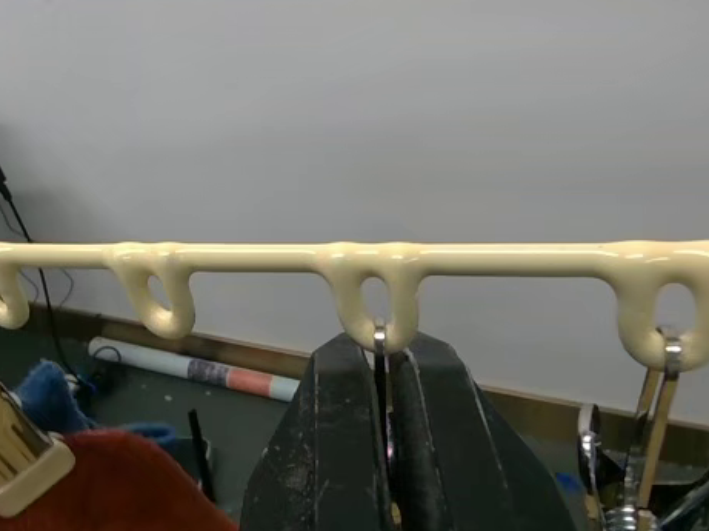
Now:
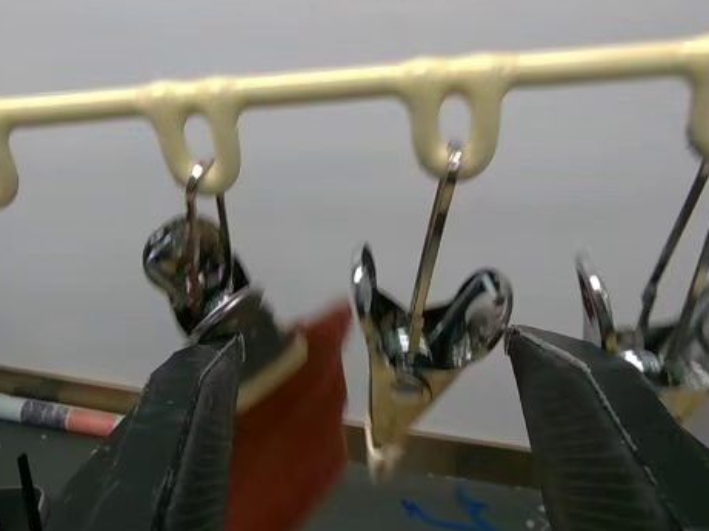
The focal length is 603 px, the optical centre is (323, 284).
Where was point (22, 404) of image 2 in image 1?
[188, 362]
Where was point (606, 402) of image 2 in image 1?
on the gripper
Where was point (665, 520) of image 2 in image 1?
on the gripper
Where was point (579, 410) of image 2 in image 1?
on the gripper
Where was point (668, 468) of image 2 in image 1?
on the gripper
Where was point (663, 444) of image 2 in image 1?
on the gripper
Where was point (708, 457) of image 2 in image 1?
on the gripper
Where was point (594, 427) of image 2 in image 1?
on the gripper
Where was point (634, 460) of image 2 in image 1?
on the gripper
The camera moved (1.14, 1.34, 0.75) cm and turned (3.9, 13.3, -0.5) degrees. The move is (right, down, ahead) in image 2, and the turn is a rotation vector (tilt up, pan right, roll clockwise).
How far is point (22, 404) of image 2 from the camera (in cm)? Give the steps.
Same point in image 1: (188, 362)
Lens distortion: small
Without the rotation = (188, 362) rotated by (-3.9, -13.3, 0.5) degrees = (26, 411)
Parallax in y = 411 - 404 = 7 px, too small to triangulate
Depth: about 110.4 cm
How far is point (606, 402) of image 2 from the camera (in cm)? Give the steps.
Same point in image 1: it moves with the camera, so can't triangulate
Depth: about 7.4 cm
